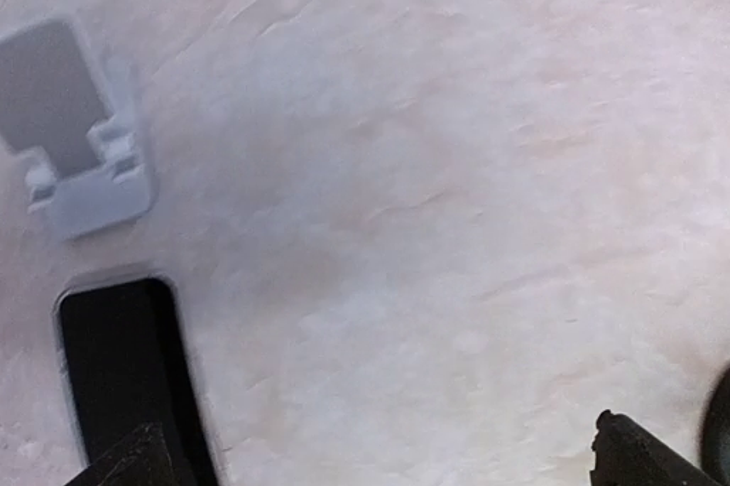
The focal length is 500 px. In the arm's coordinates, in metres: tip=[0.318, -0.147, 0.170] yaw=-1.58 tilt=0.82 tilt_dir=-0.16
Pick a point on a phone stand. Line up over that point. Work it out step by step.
Phone stand: pixel (70, 134)
Spot straight below the gripper: (332, 410)
Gap right in the image: about -0.136 m
Gap up in the image: about 0.124 m
Image right, in the arm's axes = (cos(yaw), sin(yaw)) = (cos(-1.58), sin(-1.58)) = (-0.009, -1.000)
Image up, in the arm's axes = (-sin(yaw), cos(yaw)) = (1.000, -0.009)
Move = gap right * image right + gap up * image up = -0.136 * (-0.009, -1.000) + 0.124 * (1.000, -0.009) = (0.125, 0.135) m
New position = tip + move = (0.318, -0.147) + (0.125, 0.135) = (0.443, -0.012) m
Length of the move = sqrt(0.125^2 + 0.135^2) = 0.184 m
Lined up to begin with (within 0.02 m)? 0.184 >= 0.02, so no
